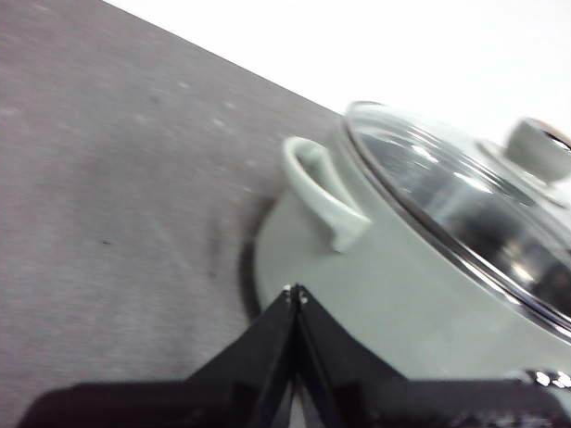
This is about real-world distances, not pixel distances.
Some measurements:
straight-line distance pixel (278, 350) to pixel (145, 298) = 18.7 centimetres.
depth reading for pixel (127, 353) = 22.4 centimetres.
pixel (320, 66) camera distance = 74.4 centimetres.
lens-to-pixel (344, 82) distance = 76.8 centimetres.
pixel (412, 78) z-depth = 78.1 centimetres.
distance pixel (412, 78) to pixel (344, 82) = 12.9 centimetres.
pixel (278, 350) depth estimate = 9.0 centimetres.
